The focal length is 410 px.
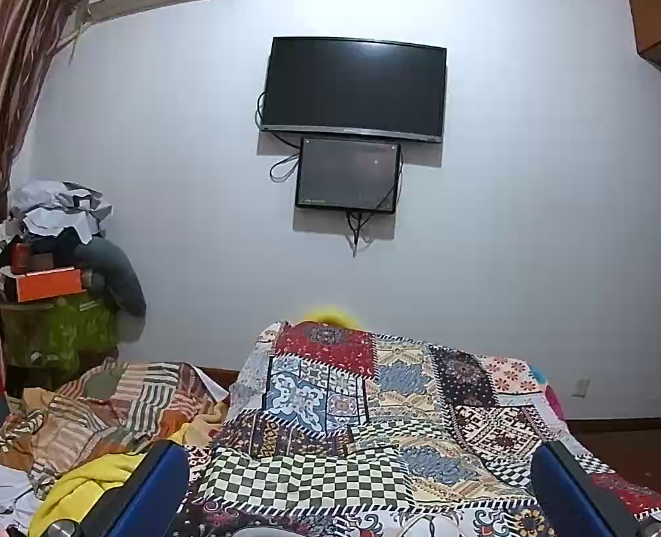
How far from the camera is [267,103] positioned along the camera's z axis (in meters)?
1.593

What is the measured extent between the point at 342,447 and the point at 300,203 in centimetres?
114.3

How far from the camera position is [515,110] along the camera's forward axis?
1.576 meters

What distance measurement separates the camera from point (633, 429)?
1.668m

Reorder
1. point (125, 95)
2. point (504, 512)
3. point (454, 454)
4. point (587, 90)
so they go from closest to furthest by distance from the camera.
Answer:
point (504, 512)
point (454, 454)
point (587, 90)
point (125, 95)

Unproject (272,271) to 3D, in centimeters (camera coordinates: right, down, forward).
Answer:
(-24.6, 0.8, 172.5)

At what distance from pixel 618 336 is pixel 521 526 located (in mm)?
1759

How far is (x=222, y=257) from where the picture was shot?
1.731m

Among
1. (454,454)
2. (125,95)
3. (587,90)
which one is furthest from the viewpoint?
(125,95)

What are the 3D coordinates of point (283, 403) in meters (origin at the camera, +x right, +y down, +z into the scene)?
(-0.092, 0.252, 0.738)

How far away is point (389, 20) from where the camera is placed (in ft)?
5.166

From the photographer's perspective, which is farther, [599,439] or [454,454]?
[599,439]

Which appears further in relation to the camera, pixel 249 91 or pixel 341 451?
pixel 249 91

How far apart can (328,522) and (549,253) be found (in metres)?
1.618

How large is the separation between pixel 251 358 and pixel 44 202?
1.271 m

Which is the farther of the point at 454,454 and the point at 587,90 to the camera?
the point at 587,90

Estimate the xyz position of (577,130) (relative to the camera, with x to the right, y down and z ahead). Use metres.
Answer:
(1.109, -0.682, 1.560)

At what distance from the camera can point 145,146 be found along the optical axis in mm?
1698

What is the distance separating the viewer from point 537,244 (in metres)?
1.629

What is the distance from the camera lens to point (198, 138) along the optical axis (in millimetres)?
1683

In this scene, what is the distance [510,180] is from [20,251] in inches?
81.66

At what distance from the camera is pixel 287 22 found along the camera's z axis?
160.8 cm

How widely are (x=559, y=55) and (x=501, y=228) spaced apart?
36.94 inches
